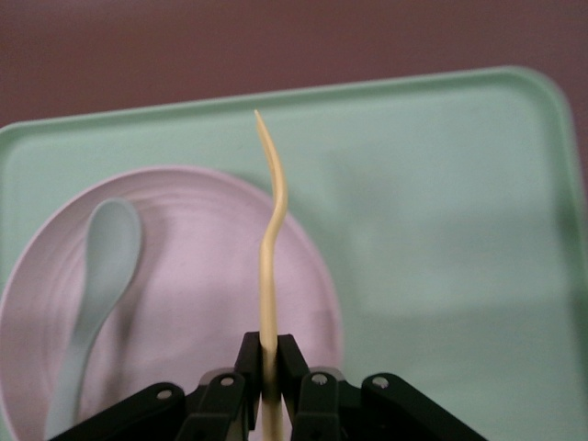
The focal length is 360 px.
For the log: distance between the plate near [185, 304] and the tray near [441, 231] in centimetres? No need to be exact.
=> Straight line: 17 centimetres.
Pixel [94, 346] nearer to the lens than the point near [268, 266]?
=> No
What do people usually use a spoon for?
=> Eating or stirring food
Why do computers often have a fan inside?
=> A fan moves air through the computer to keep its parts from overheating.
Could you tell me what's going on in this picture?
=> A black gripper holds a thin, curvy yellow item over a pale green tray, where a pink plate has a grey-green spoon on it.
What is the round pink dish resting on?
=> The pink plate is resting on the green tray.
